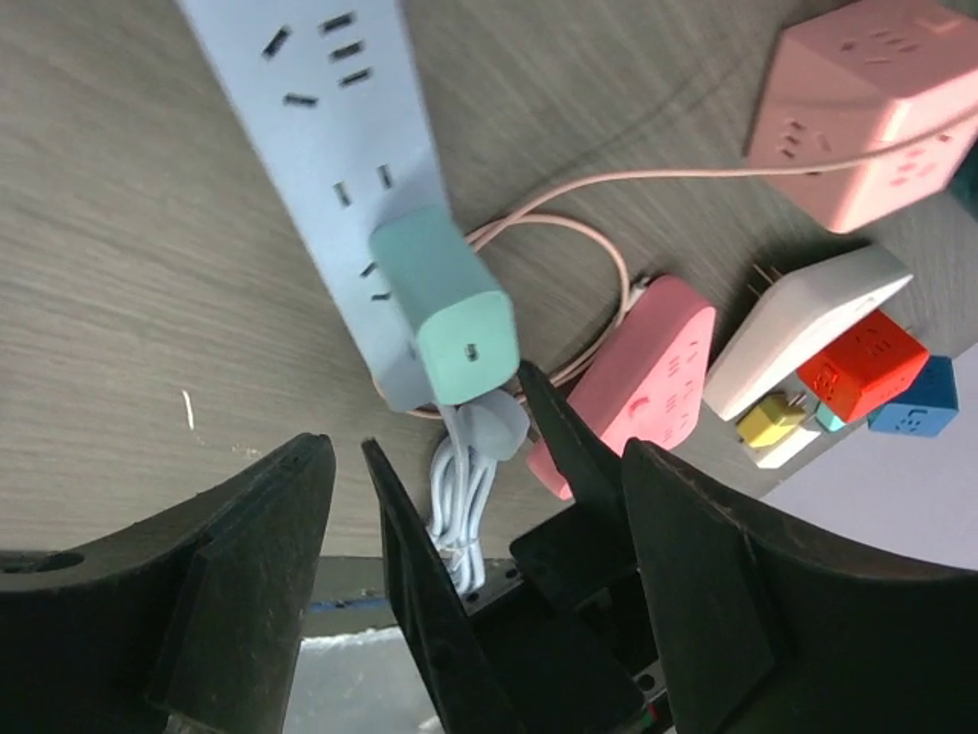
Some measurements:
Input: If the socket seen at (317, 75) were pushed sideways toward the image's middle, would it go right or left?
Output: Right.
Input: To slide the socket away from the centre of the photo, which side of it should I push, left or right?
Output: Right.
